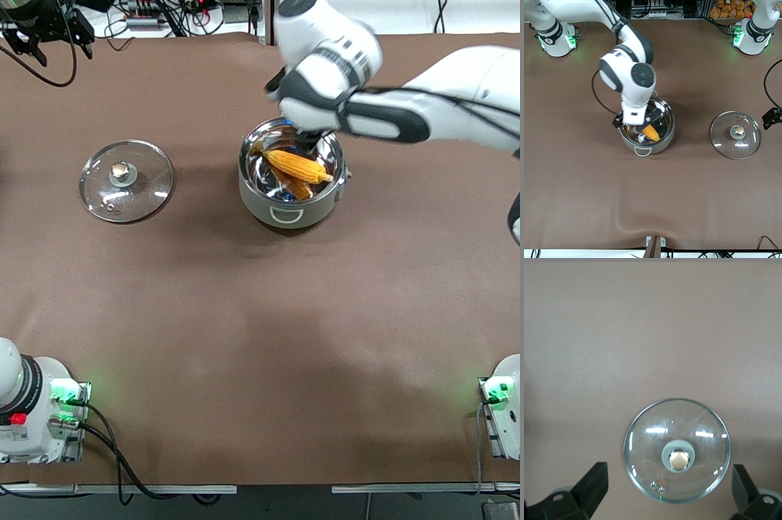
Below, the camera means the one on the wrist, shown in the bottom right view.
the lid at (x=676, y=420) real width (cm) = 24.2
